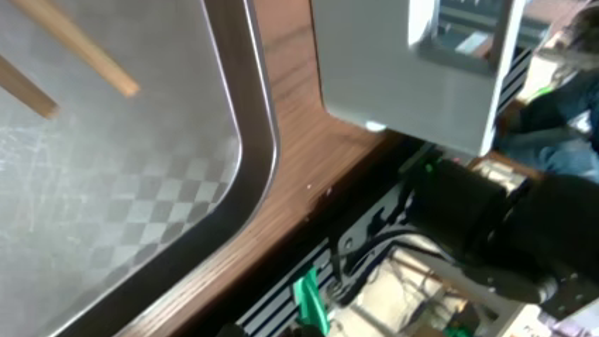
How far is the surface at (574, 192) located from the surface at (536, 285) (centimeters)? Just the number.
6.5
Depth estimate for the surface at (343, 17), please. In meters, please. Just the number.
0.233
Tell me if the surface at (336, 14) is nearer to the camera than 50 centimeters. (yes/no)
yes
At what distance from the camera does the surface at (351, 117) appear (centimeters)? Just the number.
27.9
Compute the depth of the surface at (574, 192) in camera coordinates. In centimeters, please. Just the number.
30.5
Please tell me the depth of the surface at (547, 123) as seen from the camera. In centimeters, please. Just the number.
180.4
